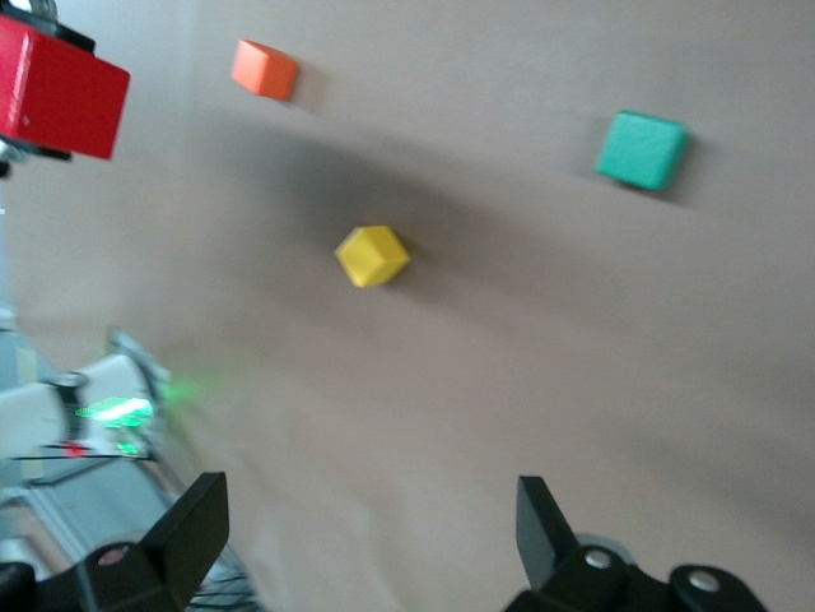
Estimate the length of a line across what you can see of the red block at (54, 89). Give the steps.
Actual span ≈ 5.4 cm
Edges: (41, 145), (66, 42)
Span in the image = √((66 − 41)² + (145 − 42)²) = 106 px
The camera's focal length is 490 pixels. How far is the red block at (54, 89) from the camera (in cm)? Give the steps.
Depth = focal length × actual span ÷ span in the image = 490 × 5.4 ÷ 106 = 25.0 cm
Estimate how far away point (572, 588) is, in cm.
9.5
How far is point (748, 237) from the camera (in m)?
0.39
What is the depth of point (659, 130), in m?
0.36
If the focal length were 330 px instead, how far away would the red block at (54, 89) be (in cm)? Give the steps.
Depth = focal length × actual span ÷ span in the image = 330 × 5.4 ÷ 106 = 16.8 cm
